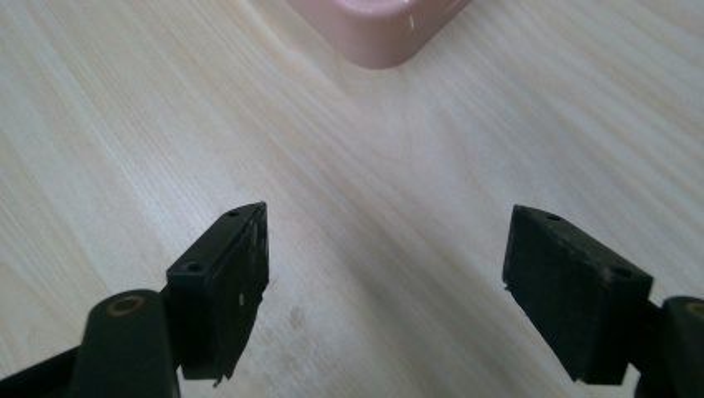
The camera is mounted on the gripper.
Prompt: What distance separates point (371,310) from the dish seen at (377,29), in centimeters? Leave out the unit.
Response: 10.2

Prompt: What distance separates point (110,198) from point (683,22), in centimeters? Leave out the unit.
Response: 24.0

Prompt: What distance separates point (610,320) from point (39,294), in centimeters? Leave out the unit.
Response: 20.2

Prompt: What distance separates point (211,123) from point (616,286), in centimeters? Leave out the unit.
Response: 14.8

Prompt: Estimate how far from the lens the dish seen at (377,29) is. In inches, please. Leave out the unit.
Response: 4.8

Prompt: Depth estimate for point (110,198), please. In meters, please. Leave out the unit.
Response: 0.156

